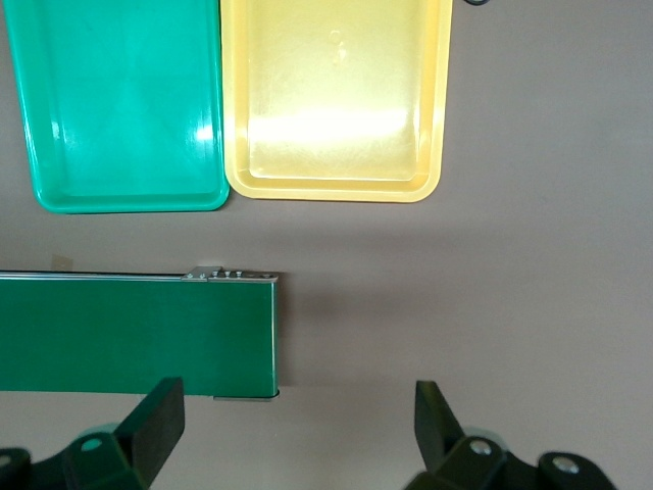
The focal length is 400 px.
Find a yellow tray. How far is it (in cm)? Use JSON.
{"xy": [334, 82], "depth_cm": 49.0}
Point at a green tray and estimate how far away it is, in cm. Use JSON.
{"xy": [118, 77], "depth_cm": 49.5}
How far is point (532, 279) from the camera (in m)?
0.532
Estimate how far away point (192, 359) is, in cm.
48.8
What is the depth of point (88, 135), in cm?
50.9
